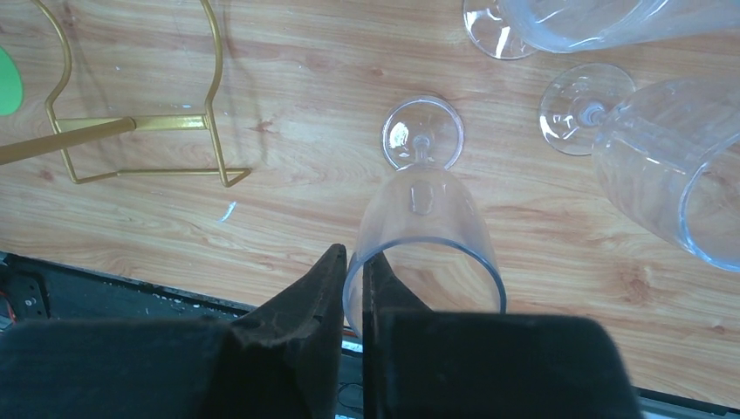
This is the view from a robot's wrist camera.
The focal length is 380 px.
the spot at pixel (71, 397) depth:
3.0 centimeters
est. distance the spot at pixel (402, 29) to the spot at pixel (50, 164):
38.7 centimeters
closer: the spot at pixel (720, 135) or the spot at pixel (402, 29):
the spot at pixel (720, 135)
